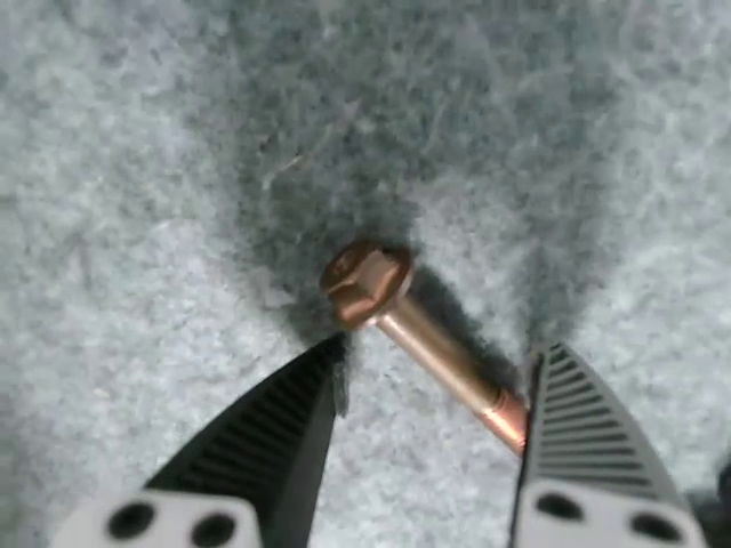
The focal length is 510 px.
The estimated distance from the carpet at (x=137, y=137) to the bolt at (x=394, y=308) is 6.2 cm.
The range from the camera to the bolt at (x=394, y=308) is 10.8 cm.
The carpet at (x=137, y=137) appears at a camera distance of 10.3 cm.
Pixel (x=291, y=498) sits 9.0 cm from the camera.
